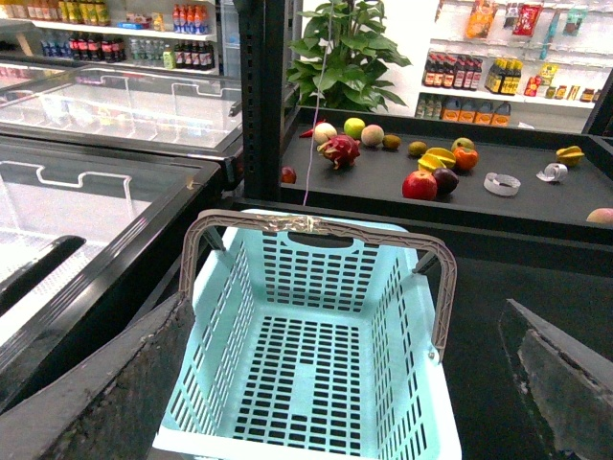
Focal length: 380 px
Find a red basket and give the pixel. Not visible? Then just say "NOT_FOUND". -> NOT_FOUND
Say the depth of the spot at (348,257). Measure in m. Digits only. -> 0.652
